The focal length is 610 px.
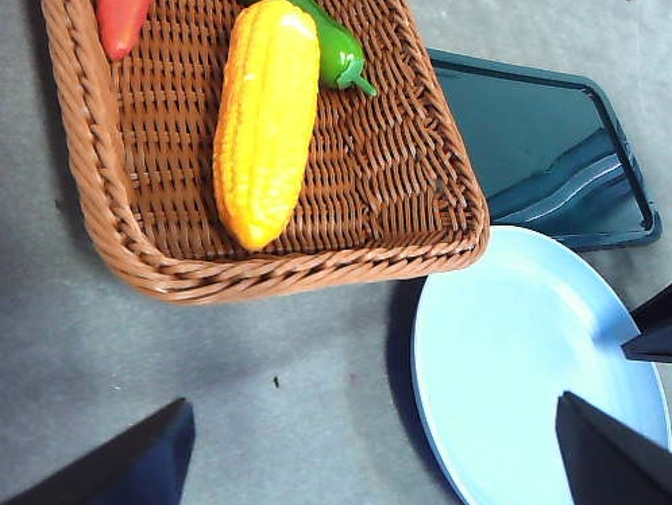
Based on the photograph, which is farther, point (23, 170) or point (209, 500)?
point (23, 170)

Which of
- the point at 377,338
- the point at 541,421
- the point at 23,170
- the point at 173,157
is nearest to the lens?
the point at 23,170

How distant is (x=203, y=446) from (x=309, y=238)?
0.12 m

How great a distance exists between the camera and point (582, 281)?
1.371 feet

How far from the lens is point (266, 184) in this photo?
27.9 centimetres

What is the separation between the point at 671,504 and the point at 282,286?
181 millimetres

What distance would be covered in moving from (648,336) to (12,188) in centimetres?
36.3

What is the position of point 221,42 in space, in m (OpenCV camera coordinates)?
(-0.064, -0.118, 0.354)

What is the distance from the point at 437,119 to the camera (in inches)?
13.36

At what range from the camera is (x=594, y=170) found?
509 millimetres

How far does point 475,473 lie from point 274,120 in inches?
8.30

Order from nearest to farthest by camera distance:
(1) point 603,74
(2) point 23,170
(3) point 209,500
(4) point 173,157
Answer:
(3) point 209,500
(2) point 23,170
(4) point 173,157
(1) point 603,74

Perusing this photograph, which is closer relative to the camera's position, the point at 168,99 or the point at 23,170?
the point at 23,170

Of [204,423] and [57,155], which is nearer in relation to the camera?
[204,423]

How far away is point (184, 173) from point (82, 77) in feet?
0.24

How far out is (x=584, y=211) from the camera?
1.566 ft

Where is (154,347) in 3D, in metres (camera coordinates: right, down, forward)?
(-0.080, 0.042, 0.276)

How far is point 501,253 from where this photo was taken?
39.2 cm

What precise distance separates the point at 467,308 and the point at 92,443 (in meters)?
0.22

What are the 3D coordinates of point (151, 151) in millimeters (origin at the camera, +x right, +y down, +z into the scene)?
(-88, -48, 303)

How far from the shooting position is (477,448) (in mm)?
332

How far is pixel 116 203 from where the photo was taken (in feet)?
0.74

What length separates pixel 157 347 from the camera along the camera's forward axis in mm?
277
